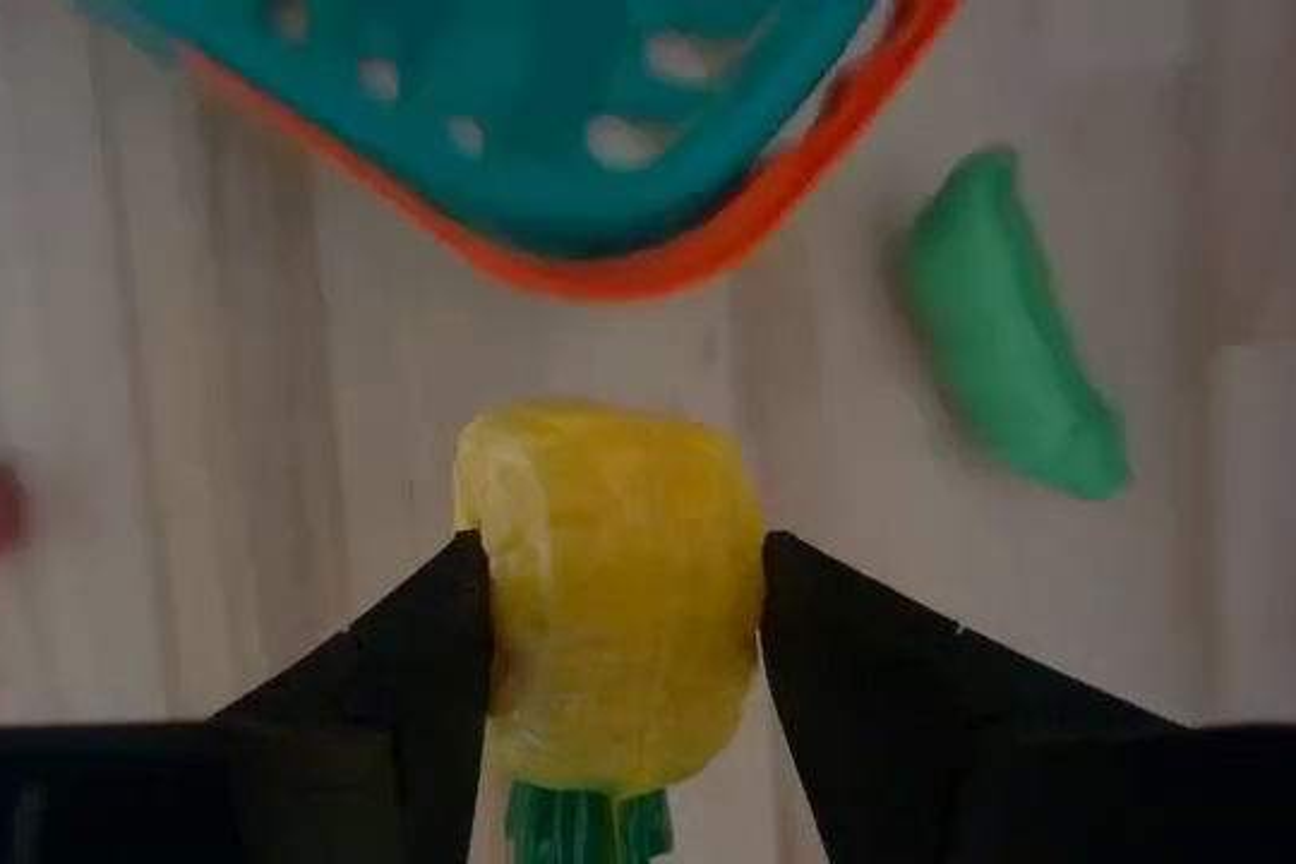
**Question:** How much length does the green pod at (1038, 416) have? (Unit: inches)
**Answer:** I make the green pod at (1038, 416) about 3.4in.

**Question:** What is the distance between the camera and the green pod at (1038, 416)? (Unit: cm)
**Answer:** Maybe 20.0cm.

